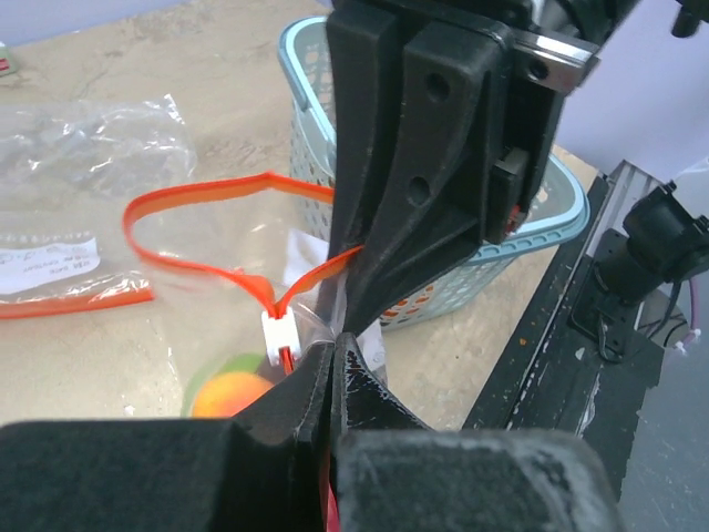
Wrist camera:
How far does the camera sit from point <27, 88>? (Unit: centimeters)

50.6 centimeters

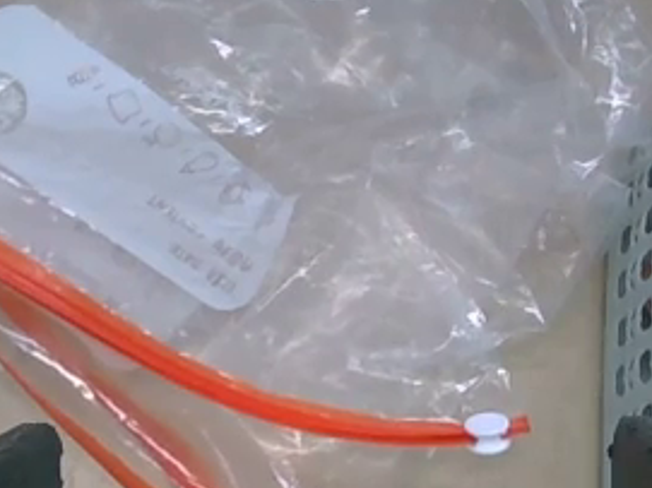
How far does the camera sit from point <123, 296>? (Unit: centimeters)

34.5 centimeters

